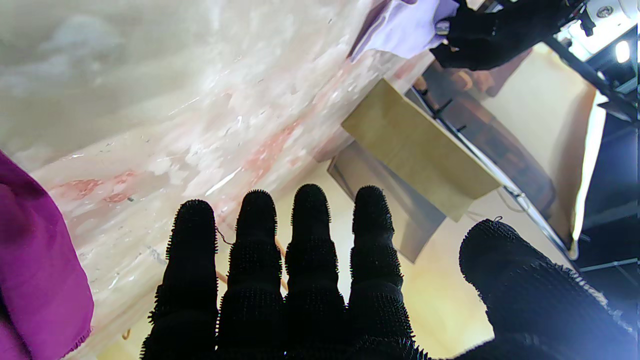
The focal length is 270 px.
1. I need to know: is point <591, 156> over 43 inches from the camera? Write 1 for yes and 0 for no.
1
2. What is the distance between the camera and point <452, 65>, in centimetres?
37.3 centimetres
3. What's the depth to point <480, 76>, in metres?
1.653 metres
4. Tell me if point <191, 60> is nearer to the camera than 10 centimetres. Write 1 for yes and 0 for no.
0
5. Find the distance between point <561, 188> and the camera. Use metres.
1.481 metres
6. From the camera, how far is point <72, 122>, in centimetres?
10.3 centimetres
